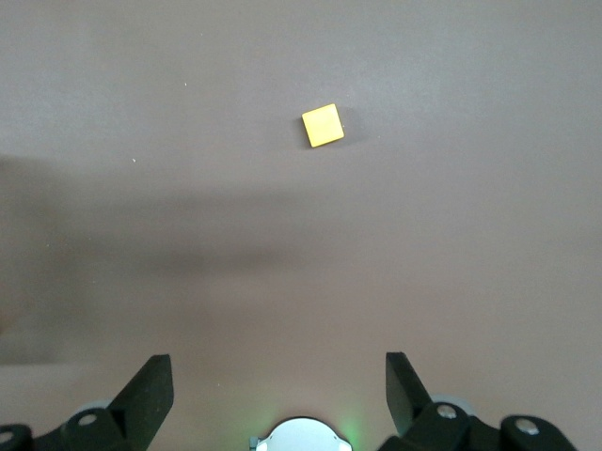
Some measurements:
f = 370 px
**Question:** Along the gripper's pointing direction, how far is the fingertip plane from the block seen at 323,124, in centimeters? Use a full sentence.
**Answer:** Depth-wise, along the approach, the block seen at 323,124 lies in front of the fingers by 39.3 cm.

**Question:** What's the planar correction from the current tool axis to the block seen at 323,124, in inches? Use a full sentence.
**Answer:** To line the gripper up with the block seen at 323,124 in its own frame, it should move 1.7 in right and 6.5 in up.

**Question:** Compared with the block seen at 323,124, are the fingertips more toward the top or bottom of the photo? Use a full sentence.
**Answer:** The fingertips are closer to the bottom edge than the block seen at 323,124.

